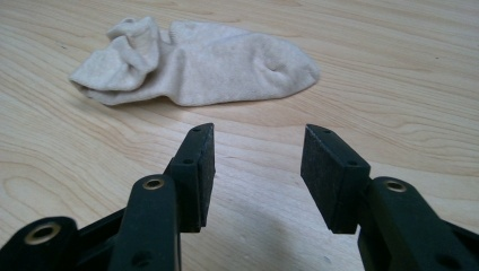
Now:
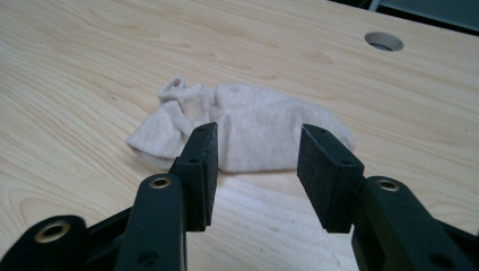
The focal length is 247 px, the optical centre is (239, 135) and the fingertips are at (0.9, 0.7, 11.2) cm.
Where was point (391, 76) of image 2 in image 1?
[362, 14]
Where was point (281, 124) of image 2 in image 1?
[239, 55]
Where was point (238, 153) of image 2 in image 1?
[194, 86]
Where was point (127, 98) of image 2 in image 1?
[78, 47]
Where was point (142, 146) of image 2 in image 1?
[86, 80]
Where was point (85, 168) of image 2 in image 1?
[27, 112]
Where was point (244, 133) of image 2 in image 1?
[199, 66]
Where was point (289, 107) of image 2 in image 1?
[248, 38]
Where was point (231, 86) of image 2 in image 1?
[186, 23]
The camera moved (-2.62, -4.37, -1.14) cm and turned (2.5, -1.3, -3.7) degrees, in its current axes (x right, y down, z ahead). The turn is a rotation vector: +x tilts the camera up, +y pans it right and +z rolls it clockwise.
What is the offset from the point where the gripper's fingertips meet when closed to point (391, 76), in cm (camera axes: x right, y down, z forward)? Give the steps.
Match in image 1: (362, 14)
Lens distortion: small
With the camera's turn undone = (362, 14) rotated by (-2.5, 1.3, 3.7) degrees = (374, 34)
Parallax in y = 34 - 76 = -42 px
Pixels from centre = 34 - 135 = -101 px
Depth = (focal length * move down - pixels from centre * move ahead) / parallax = (247 * (-4.37) - (-101) * (-1.14)) / (-42) = (-1079.39 - 115.14) / (-42) = -1194.53 / (-42) = 28.4 cm
Right of the camera: about 17.8 cm
Down from the camera: about -6.9 cm
Offset = (right, down, depth) - fingertips = (17.8, -6.9, 28.4) - (0.9, 0.7, 11.2) = (16.9, -7.6, 17.2) cm
Between the fingers? no
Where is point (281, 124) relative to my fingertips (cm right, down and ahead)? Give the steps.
Match in image 1: (239, 55)
Lens distortion: small
With the camera's turn undone = (239, 55) rotated by (-2.5, 1.3, 3.7) degrees = (249, 67)
Parallax in y = 67 - 124 = -57 px
Pixels from centre = 67 - 135 = -68 px
Depth = (focal length * move down - pixels from centre * move ahead) / parallax = (247 * (-4.37) - (-68) * (-1.14)) / (-57) = (-1079.39 - 77.52) / (-57) = -1156.91 / (-57) = 20.3 cm
Right of the camera = (x - centre x) * depth / focal length = (281 - 239) * 20.3 / 247 = 3.5 cm
Down from the camera = (y - centre y) * depth / focal length = (124 - 135) * 20.3 / 247 = -0.9 cm
Offset = (right, down, depth) - fingertips = (3.5, -0.9, 20.3) - (0.9, 0.7, 11.2) = (2.6, -1.6, 9.1) cm
Between the fingers? no
